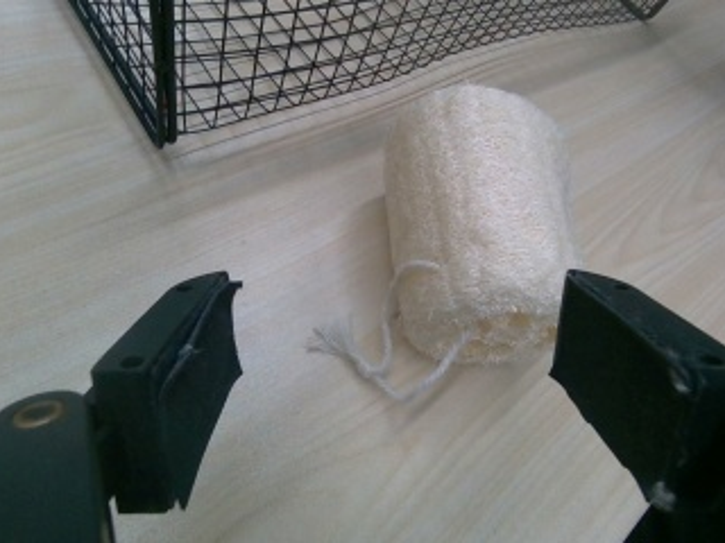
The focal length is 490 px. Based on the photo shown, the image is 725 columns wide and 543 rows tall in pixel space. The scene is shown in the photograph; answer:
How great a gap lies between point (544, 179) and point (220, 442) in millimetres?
125

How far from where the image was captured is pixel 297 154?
20.3cm

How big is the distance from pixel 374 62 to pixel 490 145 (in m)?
0.122

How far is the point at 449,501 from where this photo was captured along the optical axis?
15.6cm

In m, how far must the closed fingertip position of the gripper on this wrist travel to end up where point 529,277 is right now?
0.044

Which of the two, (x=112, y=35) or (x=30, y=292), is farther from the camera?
(x=112, y=35)

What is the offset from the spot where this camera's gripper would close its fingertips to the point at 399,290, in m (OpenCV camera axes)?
(0.005, 0.000, 0.047)

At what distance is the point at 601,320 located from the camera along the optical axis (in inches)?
3.31

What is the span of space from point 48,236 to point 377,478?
13.1 cm

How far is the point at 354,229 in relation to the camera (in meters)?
0.194

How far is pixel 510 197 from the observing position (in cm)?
14.4

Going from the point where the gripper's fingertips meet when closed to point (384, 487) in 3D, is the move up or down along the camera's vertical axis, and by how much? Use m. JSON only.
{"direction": "down", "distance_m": 0.061}

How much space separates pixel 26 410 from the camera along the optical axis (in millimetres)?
63

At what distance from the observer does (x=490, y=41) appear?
285 millimetres

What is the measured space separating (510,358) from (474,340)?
0.017 meters

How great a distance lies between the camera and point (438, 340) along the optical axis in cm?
15.7

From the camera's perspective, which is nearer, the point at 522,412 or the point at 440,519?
the point at 440,519

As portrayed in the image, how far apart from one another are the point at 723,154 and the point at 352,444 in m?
0.301

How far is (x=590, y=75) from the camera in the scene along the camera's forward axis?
303mm

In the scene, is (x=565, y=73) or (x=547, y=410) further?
(x=565, y=73)

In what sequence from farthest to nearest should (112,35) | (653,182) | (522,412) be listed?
(653,182), (112,35), (522,412)

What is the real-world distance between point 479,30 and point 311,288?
0.205 m

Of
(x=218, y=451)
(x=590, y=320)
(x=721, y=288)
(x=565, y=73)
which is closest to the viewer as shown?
(x=590, y=320)

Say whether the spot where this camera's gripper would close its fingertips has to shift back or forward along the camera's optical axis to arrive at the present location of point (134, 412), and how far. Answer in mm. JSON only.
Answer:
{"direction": "back", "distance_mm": 47}

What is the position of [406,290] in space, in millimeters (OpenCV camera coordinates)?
(14, 6, 155)

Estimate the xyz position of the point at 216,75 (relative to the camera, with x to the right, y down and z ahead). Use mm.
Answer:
(-63, -85, 209)

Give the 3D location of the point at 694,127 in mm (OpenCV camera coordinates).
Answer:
(208, -90, 312)
